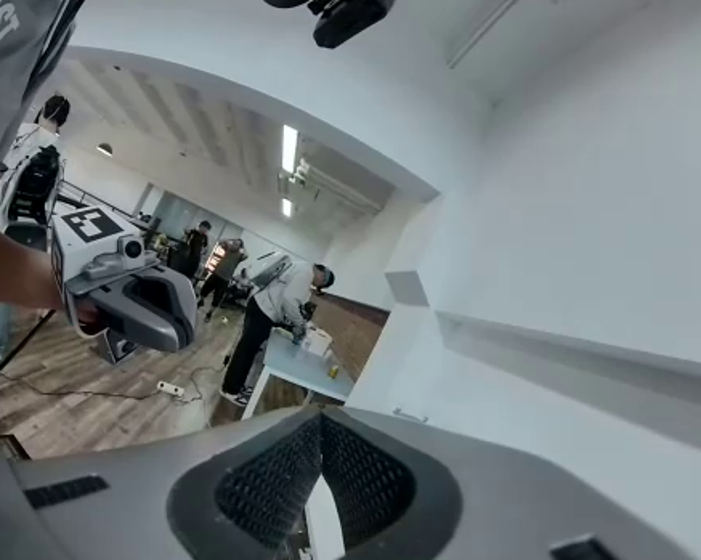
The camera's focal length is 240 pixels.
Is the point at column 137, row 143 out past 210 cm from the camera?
yes
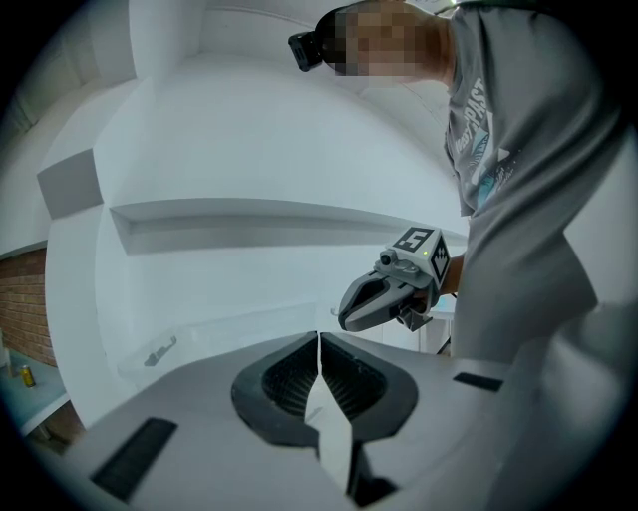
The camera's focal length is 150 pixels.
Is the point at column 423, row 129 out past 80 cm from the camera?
yes
